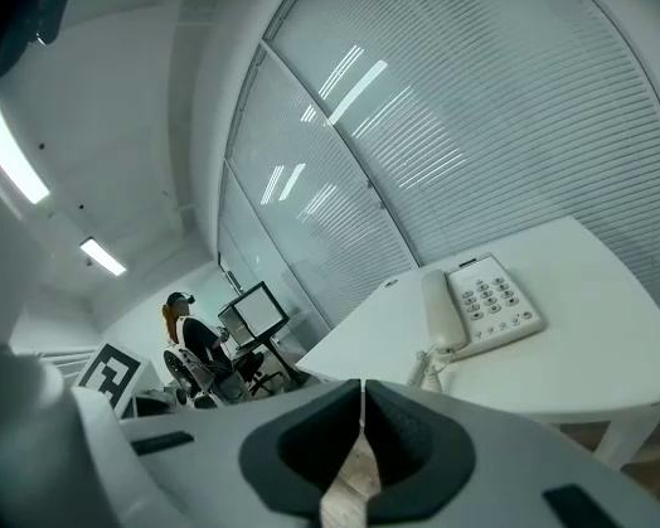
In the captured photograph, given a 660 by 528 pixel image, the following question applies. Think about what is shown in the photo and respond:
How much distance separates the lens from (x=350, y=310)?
131.0 centimetres

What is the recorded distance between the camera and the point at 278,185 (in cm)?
126.8

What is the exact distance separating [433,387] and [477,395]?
57 mm

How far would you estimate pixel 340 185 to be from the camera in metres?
0.911

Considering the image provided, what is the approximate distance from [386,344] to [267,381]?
2949 mm

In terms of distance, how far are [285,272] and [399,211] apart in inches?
50.11

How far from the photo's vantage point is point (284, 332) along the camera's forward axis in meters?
2.821

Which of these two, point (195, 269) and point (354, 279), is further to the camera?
point (195, 269)

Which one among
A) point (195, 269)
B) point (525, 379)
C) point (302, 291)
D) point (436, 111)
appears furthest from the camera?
point (195, 269)

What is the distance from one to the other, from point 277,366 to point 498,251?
126.07 inches

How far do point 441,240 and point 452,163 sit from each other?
29.5 centimetres

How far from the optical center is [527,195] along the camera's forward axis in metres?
0.395

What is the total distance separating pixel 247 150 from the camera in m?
1.378

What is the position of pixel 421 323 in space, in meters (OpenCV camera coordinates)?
(0.203, 0.132, 0.381)

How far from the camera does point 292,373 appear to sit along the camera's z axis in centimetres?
220.6

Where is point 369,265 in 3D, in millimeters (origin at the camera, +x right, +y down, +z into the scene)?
(211, 5, 1001)

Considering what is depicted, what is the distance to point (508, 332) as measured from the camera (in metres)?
0.175

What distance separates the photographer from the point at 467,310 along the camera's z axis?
0.829ft

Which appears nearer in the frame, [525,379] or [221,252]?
[525,379]

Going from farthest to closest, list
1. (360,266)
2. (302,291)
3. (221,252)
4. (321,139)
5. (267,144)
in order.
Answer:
(221,252)
(302,291)
(267,144)
(360,266)
(321,139)

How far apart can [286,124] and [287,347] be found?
3221mm

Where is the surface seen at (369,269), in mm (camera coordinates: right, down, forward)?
(214, 26, 1013)

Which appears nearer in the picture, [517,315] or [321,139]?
[517,315]
